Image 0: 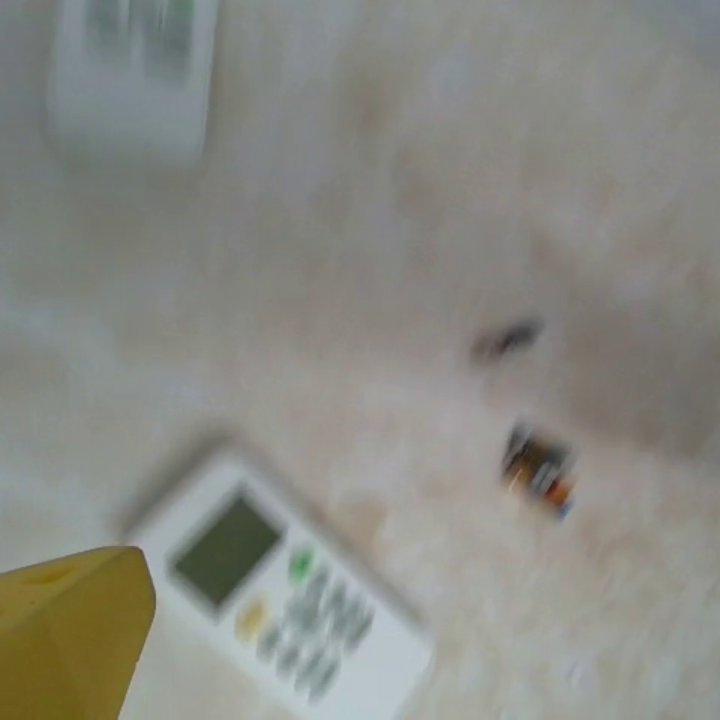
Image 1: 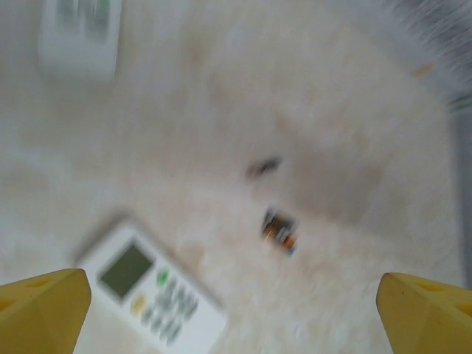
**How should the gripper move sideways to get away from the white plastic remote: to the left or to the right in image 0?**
right

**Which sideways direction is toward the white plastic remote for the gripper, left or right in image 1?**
left

